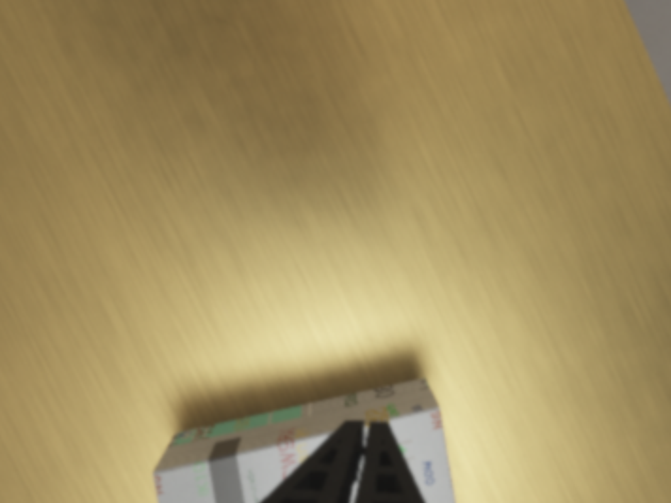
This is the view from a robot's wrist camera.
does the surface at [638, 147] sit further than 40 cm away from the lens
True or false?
False
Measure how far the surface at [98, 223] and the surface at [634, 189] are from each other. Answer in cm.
Roughly 23.5 cm
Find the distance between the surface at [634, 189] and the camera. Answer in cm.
Roughly 25.9 cm
